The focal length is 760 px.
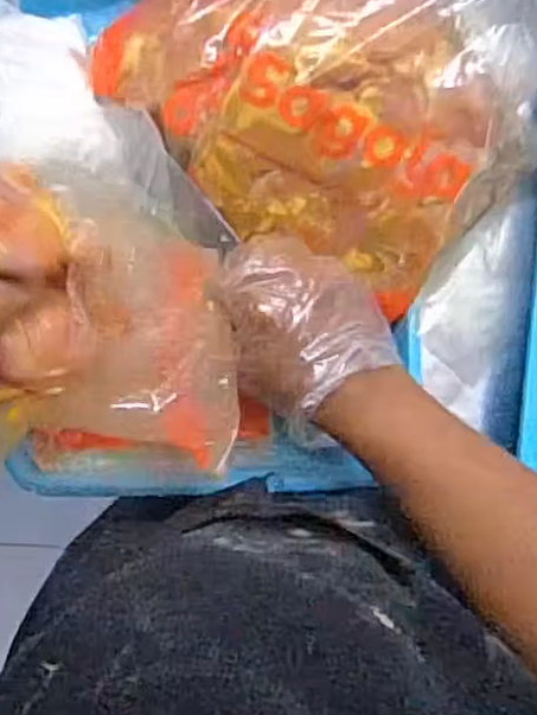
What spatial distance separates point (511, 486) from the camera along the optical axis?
16.28 inches

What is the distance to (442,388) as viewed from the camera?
59.9 centimetres

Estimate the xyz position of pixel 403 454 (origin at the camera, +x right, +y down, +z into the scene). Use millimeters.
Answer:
(74, 55, 441)

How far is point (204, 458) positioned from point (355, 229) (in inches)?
7.73

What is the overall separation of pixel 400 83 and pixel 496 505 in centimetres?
27.0

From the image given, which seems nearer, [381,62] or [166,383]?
[166,383]

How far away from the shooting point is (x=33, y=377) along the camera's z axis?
0.387 meters

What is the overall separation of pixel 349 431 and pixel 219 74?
0.853ft

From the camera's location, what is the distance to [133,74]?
555 mm

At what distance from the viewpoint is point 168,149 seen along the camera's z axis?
54.4 centimetres

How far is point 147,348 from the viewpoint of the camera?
0.428 m

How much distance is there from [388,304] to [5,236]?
0.918 feet

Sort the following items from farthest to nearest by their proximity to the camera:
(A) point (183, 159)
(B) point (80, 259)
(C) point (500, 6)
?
(A) point (183, 159) > (C) point (500, 6) > (B) point (80, 259)

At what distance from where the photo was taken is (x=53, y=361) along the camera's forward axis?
38.7cm

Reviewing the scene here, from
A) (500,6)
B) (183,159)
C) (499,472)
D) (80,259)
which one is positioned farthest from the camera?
(183,159)

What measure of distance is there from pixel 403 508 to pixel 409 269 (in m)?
0.176

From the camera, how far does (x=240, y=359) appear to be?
1.493 ft

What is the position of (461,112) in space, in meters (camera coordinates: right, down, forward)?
(0.124, -0.160, 0.512)

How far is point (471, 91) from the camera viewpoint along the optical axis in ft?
1.665

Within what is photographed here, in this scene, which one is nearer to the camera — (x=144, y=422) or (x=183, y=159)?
(x=144, y=422)

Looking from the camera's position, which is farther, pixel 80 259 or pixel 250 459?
pixel 250 459

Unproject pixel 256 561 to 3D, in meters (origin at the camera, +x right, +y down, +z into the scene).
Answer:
(-0.007, 0.099, 0.372)

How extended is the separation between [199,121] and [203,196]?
52mm
